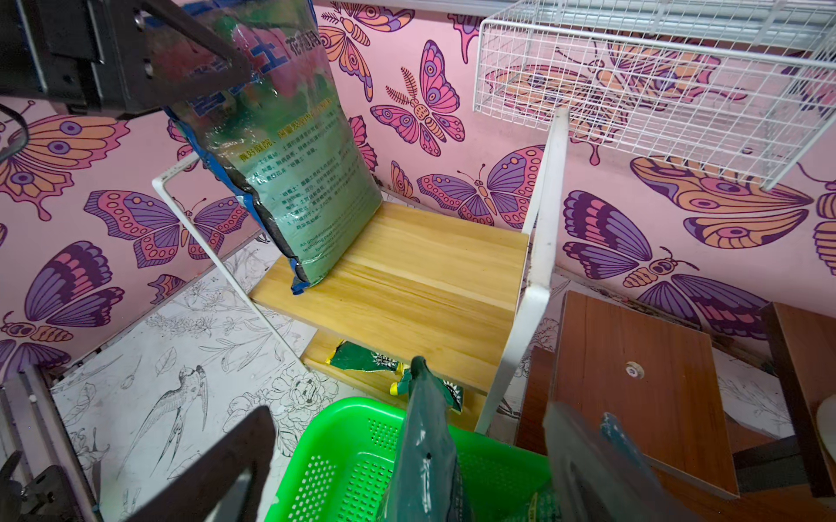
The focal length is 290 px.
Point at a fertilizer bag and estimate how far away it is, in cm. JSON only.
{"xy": [294, 181], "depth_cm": 27.3}
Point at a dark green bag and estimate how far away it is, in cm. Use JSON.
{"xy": [424, 452], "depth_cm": 15.3}
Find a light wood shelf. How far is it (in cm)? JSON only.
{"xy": [406, 280], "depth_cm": 34.1}
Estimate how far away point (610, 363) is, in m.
0.313
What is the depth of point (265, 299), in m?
0.337
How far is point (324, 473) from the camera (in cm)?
36.1
